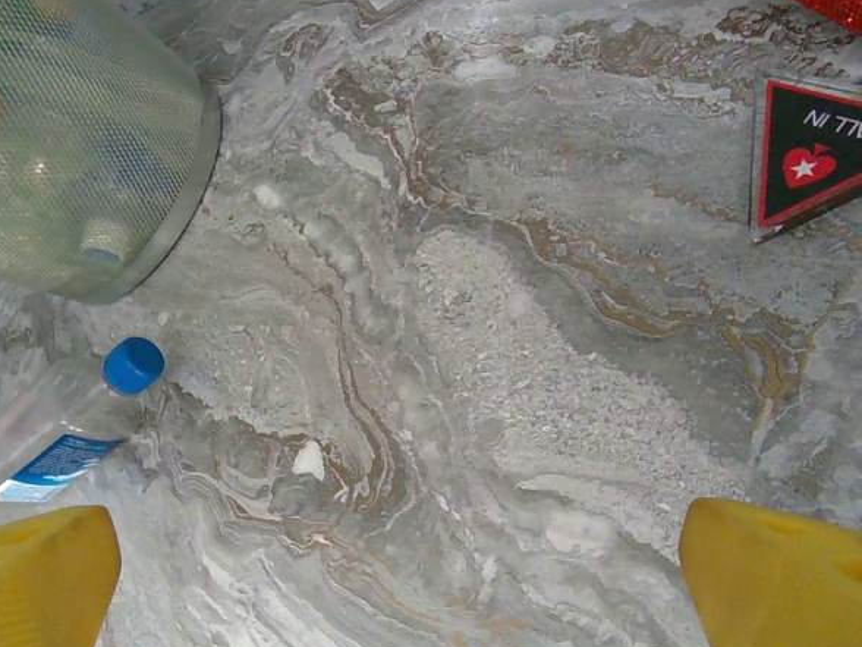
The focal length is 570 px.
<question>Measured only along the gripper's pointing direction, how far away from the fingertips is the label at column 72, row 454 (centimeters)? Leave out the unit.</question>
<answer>21.0</answer>
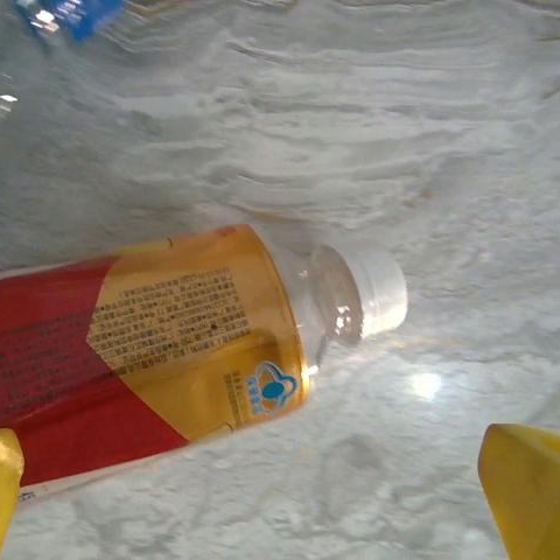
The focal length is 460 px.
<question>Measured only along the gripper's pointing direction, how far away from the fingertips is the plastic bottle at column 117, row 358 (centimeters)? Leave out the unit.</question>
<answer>2.0</answer>
